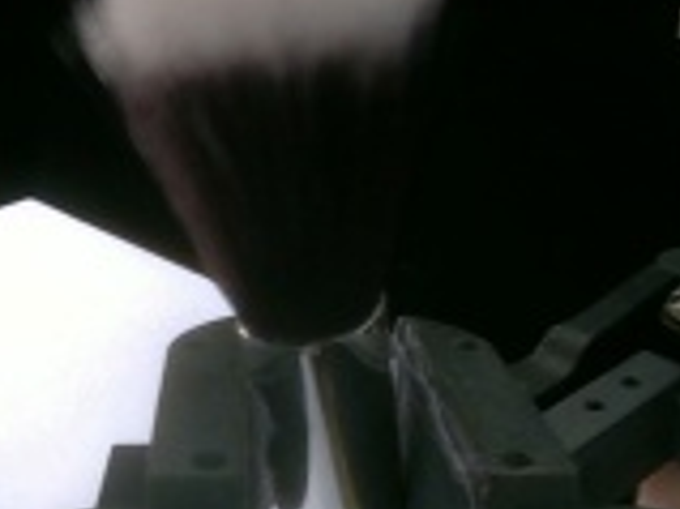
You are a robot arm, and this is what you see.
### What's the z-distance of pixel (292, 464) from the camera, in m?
0.089m.

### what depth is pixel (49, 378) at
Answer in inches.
15.7in.

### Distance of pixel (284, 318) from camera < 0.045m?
No.

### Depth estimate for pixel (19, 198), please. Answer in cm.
143.3cm.

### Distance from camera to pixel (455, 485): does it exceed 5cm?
Yes.

